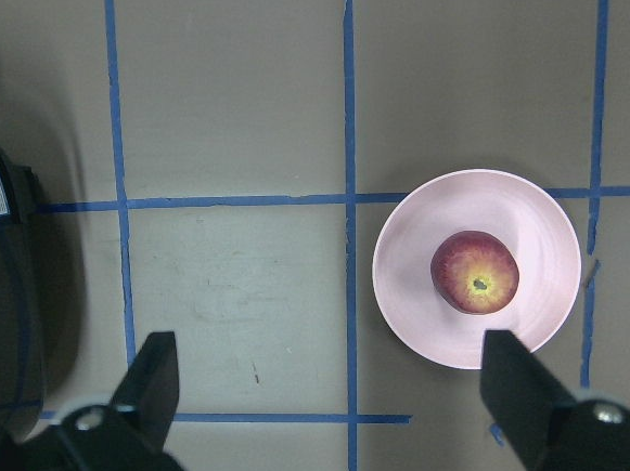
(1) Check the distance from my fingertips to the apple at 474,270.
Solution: It's 31.9 cm.
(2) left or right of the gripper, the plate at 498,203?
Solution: Right, that's it.
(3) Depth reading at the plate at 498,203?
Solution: 49.4 cm from the camera.
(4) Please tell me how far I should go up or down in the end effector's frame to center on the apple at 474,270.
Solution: The gripper should go 6.1 cm down.
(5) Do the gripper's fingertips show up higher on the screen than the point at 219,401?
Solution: Yes.
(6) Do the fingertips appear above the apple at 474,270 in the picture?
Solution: No.
